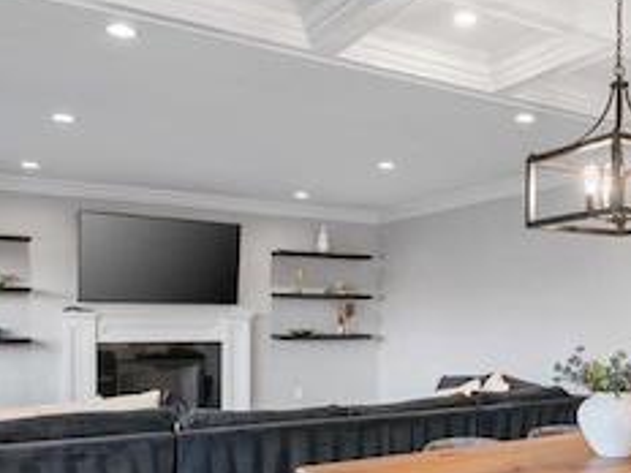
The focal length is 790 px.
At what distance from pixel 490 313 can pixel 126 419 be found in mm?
4493

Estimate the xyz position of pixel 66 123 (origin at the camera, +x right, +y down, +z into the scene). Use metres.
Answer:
(-1.58, -0.71, 5.93)

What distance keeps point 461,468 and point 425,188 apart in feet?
18.0

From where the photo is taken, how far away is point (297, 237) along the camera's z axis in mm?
9304

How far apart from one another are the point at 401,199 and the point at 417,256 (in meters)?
0.70

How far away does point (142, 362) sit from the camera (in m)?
8.54

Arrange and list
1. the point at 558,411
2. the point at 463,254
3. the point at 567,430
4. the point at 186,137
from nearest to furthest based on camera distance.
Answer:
the point at 567,430 < the point at 558,411 < the point at 186,137 < the point at 463,254

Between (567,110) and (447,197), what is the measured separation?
11.6 feet

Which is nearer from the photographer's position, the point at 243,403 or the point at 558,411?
the point at 558,411

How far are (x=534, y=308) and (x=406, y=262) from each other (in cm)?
236

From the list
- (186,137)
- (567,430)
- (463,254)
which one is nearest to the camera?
(567,430)

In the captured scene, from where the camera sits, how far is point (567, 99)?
183 inches

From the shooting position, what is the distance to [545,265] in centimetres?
685

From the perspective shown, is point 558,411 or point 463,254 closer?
point 558,411

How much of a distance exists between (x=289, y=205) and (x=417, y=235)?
1.44 meters

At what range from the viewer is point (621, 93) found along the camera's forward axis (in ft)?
9.38

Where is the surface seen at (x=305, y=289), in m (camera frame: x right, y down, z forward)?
(-0.05, 0.63, 9.27)

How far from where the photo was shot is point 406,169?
698cm

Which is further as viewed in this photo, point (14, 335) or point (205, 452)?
point (14, 335)

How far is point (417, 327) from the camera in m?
8.78

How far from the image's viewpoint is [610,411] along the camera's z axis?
106 inches

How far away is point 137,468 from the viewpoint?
3.71m

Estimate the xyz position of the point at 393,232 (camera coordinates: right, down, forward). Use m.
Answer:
(0.96, -0.03, 9.42)
